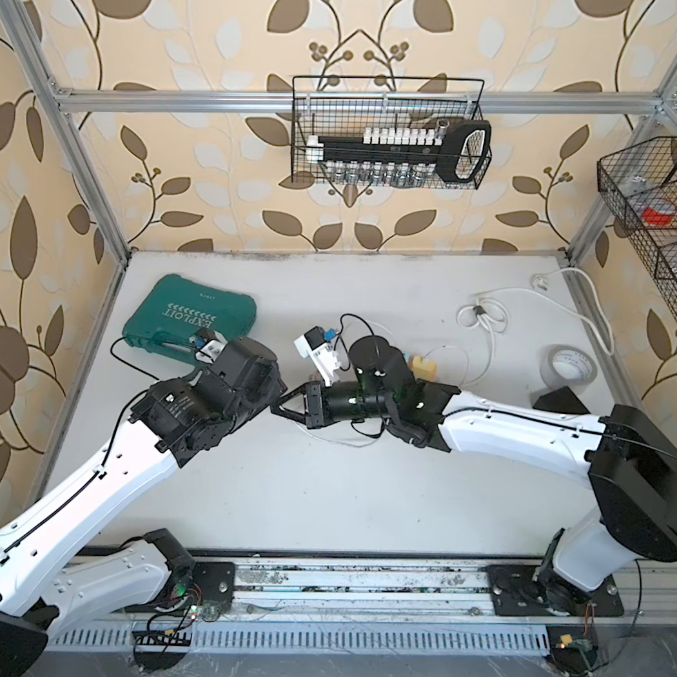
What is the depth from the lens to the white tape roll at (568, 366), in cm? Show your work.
Edges: (540, 363), (597, 370)
Real span ≈ 11.4 cm
Span in pixels = sqrt((597 - 540)^2 + (370 - 363)^2) = 57 px
Focal length ≈ 470 px
Distance from the camera = focal length * real span / span in pixels = 470 * 11.4 / 57 = 94.0 cm
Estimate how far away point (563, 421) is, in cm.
50.7
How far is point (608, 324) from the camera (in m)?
1.131
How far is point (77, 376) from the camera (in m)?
1.062
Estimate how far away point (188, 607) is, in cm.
73.0
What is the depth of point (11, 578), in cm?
39.6
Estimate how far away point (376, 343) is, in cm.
64.0
